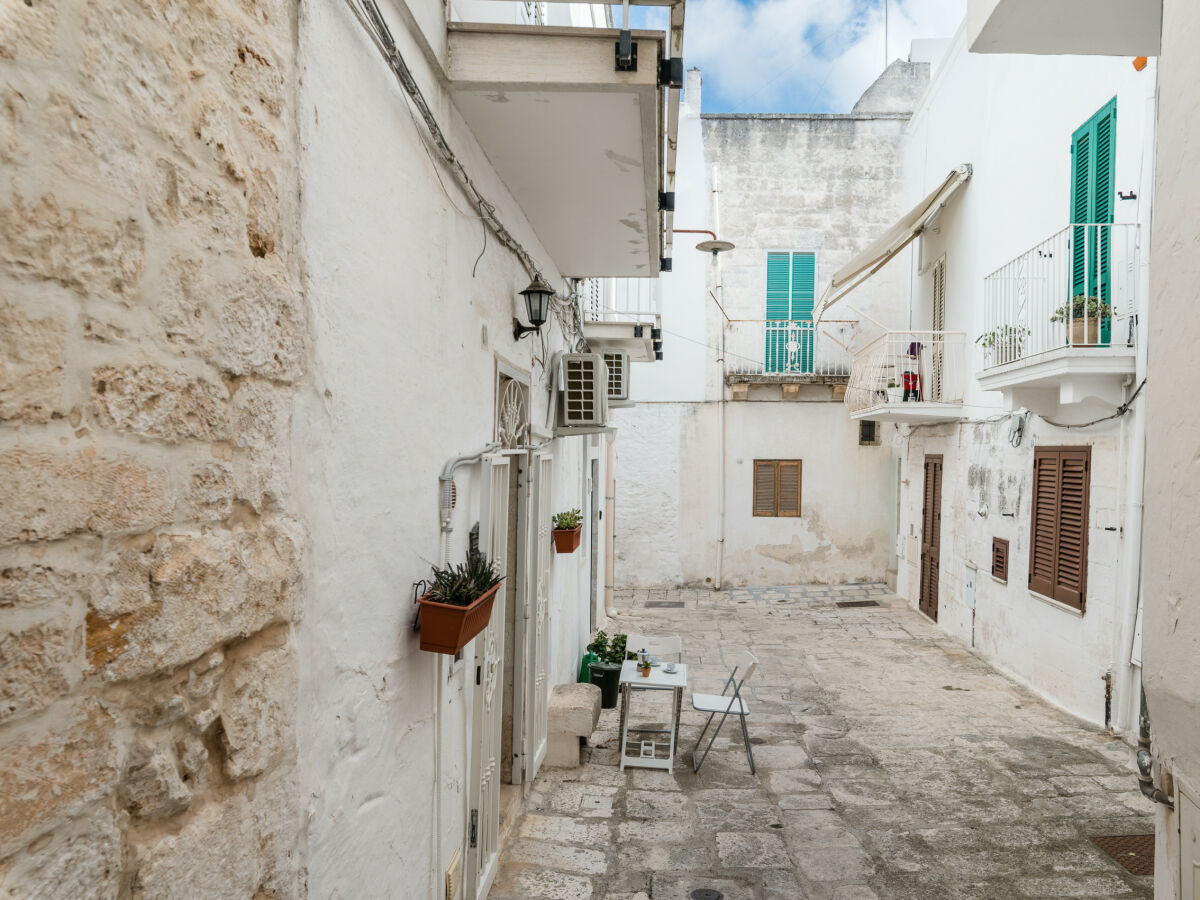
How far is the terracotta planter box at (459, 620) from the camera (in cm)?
301.6
